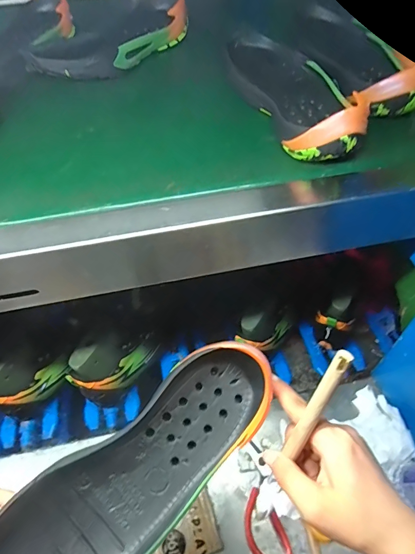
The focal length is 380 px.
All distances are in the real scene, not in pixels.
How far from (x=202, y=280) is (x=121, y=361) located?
20.1 cm

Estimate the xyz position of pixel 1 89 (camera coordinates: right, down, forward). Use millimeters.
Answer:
(-278, -252, 506)

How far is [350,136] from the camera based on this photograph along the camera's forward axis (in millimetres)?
355

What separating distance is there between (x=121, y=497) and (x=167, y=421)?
0.221 feet

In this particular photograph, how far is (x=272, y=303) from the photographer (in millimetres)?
643

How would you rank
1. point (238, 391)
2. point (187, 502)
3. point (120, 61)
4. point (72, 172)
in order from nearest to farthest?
point (187, 502)
point (238, 391)
point (72, 172)
point (120, 61)

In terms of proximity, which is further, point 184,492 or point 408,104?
point 408,104

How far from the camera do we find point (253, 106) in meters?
0.468

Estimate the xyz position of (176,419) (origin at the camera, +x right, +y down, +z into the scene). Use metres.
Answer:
(-0.026, 0.120, 0.317)

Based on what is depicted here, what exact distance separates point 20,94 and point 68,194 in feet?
0.722

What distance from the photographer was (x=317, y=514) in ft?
0.818

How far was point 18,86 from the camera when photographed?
51.0 centimetres

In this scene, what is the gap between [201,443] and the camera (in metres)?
0.313

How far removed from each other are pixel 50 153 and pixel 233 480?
1.695ft

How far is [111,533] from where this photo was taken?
29.4cm

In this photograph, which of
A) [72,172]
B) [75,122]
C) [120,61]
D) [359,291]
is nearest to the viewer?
[72,172]

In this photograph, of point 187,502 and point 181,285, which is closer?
point 187,502

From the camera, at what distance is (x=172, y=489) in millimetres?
302

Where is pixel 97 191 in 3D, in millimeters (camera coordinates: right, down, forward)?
(-114, -88, 387)

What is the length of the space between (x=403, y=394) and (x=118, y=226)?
1.722 ft

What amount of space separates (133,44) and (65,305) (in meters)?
0.420

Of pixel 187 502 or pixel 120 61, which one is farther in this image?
pixel 120 61

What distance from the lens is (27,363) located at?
620 millimetres
